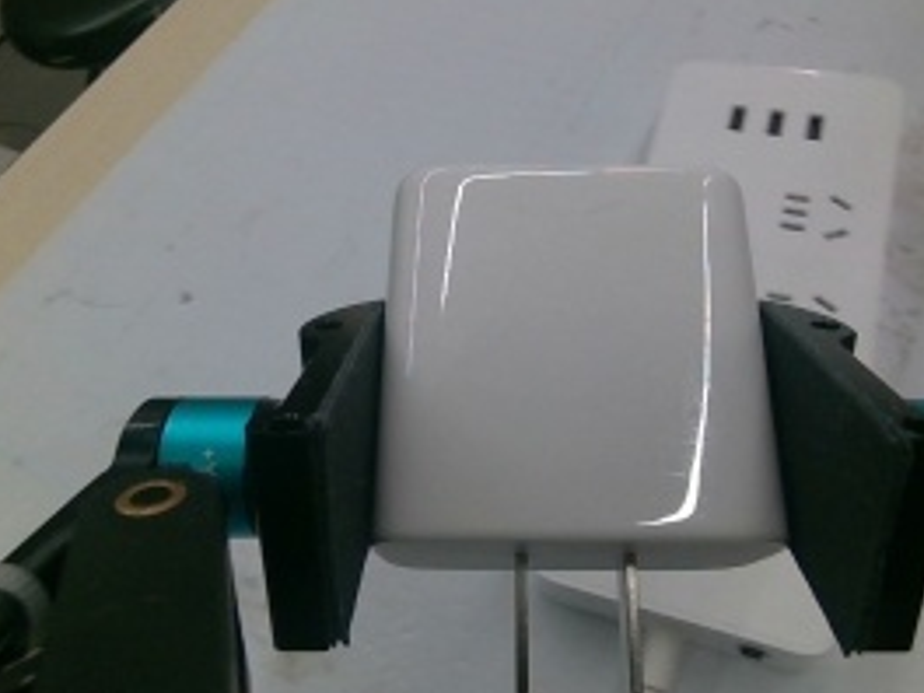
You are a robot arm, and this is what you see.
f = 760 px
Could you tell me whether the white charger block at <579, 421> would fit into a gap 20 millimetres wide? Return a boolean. False
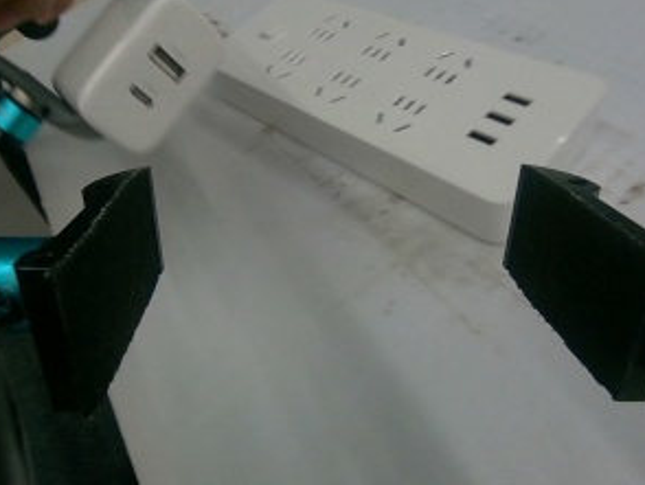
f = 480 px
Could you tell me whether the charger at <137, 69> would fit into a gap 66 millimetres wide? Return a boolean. True
